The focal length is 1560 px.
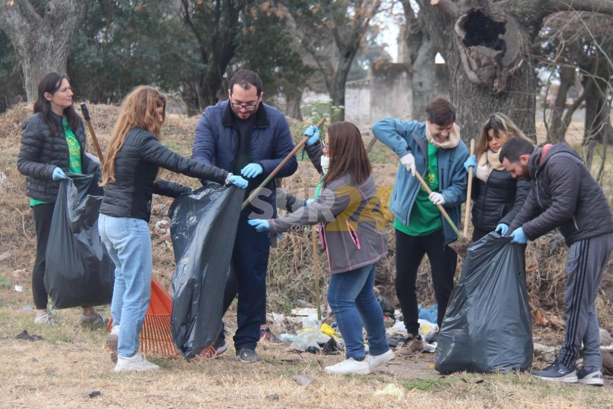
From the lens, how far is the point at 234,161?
950 centimetres

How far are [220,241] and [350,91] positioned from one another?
5759 centimetres

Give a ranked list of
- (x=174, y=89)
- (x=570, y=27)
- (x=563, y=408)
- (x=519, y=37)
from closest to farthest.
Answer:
(x=563, y=408) → (x=519, y=37) → (x=570, y=27) → (x=174, y=89)

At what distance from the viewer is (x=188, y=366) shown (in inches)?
368

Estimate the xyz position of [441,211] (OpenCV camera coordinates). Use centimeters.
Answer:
(88, 5, 1010)

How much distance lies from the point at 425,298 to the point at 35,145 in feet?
15.4

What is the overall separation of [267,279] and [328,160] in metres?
5.69

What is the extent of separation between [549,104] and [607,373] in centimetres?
671

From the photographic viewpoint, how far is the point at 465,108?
636 inches

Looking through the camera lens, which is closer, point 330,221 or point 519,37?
point 330,221

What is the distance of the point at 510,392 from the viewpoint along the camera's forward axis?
8456mm

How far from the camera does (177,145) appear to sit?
20346mm

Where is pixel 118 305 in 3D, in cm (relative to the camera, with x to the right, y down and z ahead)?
(-112, 60, 931)

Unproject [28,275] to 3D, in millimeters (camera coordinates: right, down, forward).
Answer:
(-2760, 704, 15477)

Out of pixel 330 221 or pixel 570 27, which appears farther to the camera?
pixel 570 27

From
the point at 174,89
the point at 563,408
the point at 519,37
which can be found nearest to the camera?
the point at 563,408

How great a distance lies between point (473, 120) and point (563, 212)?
7117 millimetres

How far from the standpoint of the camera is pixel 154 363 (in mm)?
9412

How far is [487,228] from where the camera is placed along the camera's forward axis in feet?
34.2

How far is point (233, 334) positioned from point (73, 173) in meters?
2.01

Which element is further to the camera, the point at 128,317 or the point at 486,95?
the point at 486,95

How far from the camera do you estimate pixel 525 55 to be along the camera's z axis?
15.6 meters

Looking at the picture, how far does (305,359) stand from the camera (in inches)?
408
